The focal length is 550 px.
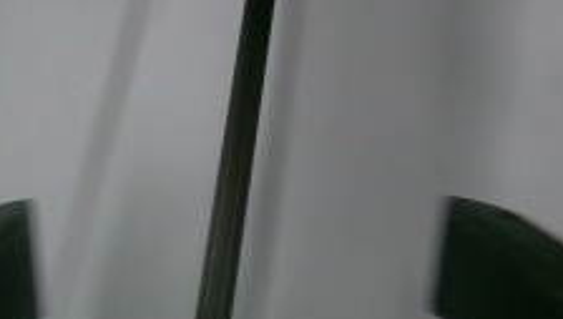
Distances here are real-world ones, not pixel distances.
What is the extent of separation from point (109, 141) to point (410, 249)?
0.291 feet

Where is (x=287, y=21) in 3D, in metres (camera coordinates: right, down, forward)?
(0.001, -0.041, 0.168)

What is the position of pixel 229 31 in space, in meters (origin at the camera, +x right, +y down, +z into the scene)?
(-0.016, -0.038, 0.163)

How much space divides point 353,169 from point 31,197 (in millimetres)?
90

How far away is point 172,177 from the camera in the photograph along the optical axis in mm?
149

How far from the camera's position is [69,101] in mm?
148

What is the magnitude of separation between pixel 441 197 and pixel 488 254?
7.9 cm

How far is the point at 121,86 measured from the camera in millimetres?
152

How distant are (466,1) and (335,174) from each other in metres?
0.07

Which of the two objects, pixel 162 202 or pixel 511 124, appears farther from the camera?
pixel 511 124

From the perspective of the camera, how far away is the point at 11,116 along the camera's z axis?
144 millimetres

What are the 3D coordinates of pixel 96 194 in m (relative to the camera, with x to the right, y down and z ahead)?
(-0.051, 0.010, 0.143)

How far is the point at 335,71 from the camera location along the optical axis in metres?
0.17

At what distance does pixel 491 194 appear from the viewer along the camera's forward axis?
166mm

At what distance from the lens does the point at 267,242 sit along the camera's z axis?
150 millimetres

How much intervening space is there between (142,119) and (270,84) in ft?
0.13

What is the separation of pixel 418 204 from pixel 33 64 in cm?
11.6

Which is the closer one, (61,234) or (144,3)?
(61,234)

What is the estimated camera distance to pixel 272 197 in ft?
0.50

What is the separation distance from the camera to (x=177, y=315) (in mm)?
140
